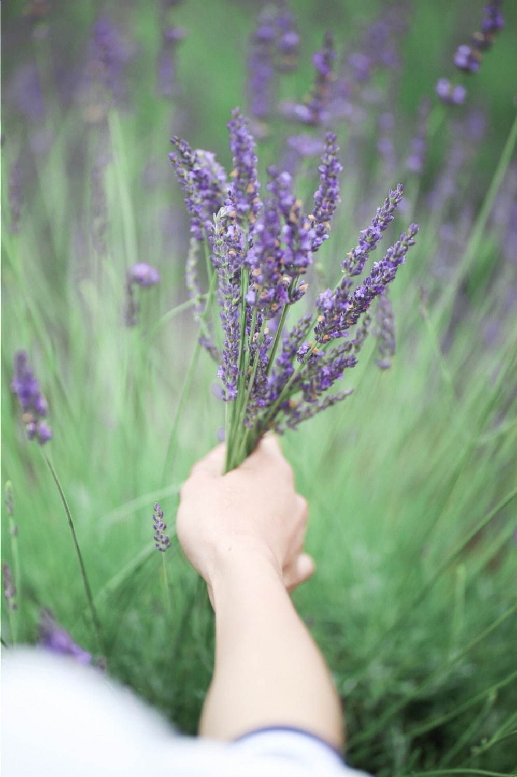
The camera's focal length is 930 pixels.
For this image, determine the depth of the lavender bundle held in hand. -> 587 mm
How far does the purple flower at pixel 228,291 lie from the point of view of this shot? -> 601 mm
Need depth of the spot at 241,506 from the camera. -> 657 mm
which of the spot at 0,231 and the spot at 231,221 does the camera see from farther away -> The spot at 0,231
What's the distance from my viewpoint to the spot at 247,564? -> 589 mm
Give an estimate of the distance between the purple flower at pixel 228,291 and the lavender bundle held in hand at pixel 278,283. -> 35 mm
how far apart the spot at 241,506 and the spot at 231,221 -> 201 mm
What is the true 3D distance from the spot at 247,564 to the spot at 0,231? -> 431 mm
